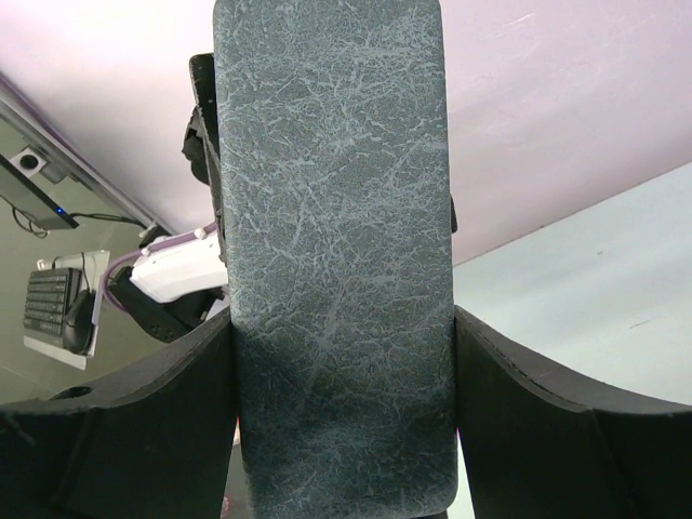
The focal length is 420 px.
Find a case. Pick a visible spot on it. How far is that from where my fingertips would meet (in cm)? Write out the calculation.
Where the fingertips would meet: at (347, 310), depth ~ 14.9 cm
Case: at (335, 249), depth ~ 12.6 cm
Forward = object depth - fingertip depth = 12.6 - 14.9 = -2.3 cm
Right of the fingertips ~ -0.3 cm
Down from the fingertips ~ -2.1 cm
Straight-line distance = sqrt(forward**2 + right**2 + down**2) = sqrt((-2.3)**2 + (-0.3)**2 + (-2.1)**2) = 3.1 cm
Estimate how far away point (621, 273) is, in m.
0.618
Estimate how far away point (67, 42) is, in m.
0.598
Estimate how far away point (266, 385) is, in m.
0.125
